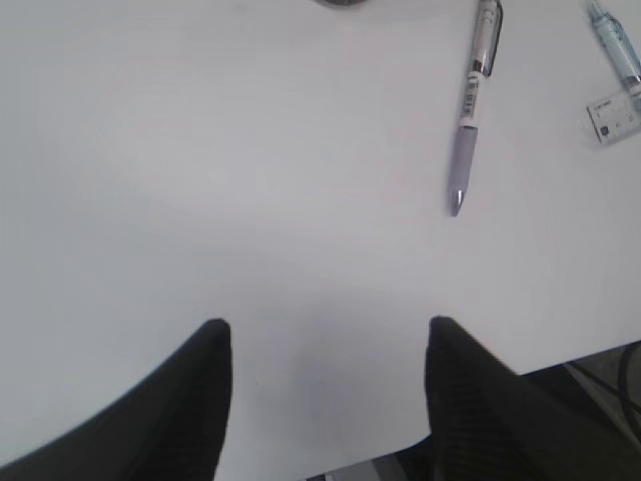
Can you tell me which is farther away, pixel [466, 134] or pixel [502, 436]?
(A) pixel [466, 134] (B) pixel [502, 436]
A
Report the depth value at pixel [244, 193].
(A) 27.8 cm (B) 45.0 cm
A
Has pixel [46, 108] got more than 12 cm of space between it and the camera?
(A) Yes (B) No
A
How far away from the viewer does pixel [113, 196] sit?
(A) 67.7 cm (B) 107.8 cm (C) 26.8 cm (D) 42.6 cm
C
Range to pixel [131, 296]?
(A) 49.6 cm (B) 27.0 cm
B
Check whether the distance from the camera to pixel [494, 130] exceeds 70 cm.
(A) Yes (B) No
B
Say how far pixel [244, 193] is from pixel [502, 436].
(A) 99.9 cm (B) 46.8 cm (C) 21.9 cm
C
